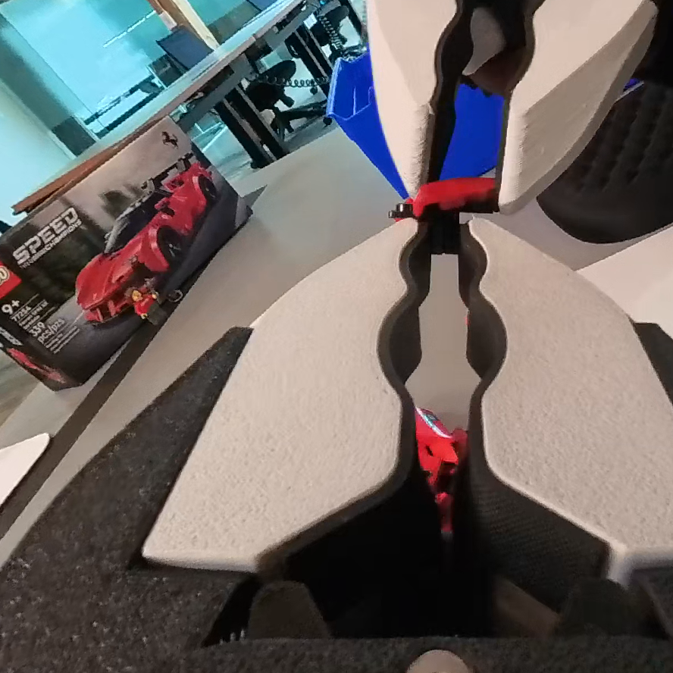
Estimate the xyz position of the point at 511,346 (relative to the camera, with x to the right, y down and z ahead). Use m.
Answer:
(0.027, 0.001, 0.089)

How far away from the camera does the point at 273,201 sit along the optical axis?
2.432 ft

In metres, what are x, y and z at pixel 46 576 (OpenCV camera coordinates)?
(-0.028, 0.023, 0.072)

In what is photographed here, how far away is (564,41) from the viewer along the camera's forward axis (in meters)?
0.119

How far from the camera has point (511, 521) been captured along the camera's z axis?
7.0 cm

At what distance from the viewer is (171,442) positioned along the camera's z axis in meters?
0.084

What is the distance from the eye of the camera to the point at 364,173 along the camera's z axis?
61.8cm

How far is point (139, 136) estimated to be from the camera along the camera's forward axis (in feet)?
2.225

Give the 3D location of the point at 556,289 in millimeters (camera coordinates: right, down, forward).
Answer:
(38, -8, 98)

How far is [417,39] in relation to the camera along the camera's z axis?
133 mm

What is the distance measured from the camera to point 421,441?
0.248 metres

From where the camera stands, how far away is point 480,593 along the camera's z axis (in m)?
0.204
